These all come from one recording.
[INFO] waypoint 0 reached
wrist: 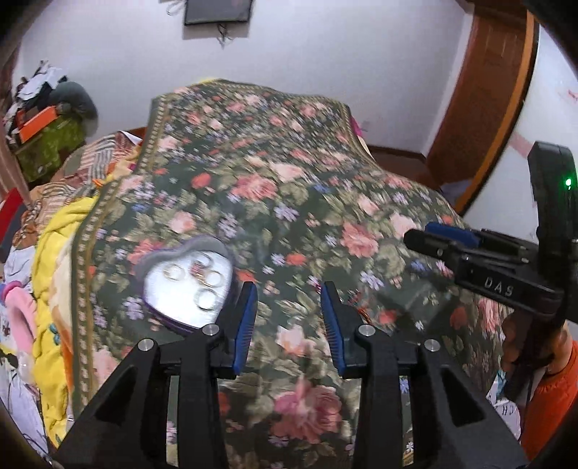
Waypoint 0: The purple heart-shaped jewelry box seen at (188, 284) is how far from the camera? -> About 18.5 cm.
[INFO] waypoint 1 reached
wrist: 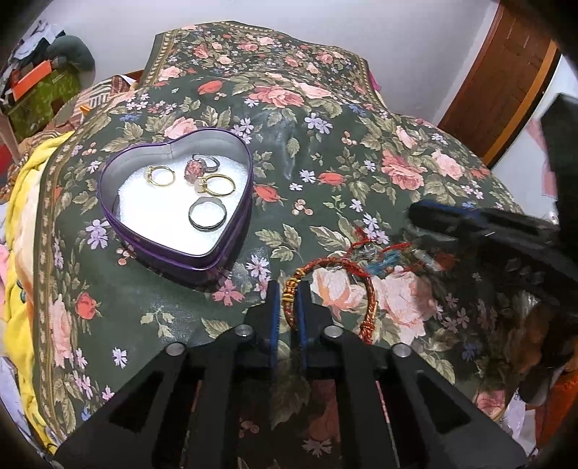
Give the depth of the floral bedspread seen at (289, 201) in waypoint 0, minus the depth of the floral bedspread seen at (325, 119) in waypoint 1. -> 8.2 cm.
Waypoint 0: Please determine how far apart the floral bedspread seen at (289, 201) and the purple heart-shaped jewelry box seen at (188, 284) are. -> About 16.0 cm.
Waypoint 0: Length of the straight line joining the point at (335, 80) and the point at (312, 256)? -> About 156.9 cm.
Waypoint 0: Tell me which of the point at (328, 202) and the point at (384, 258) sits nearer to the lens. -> The point at (384, 258).
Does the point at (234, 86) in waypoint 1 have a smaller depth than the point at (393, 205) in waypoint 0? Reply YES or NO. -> YES.
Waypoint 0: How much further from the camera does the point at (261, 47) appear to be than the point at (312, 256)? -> About 76.7 cm.
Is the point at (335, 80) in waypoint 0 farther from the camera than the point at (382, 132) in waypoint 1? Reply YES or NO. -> YES.
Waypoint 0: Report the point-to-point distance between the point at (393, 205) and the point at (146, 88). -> About 156.7 cm.
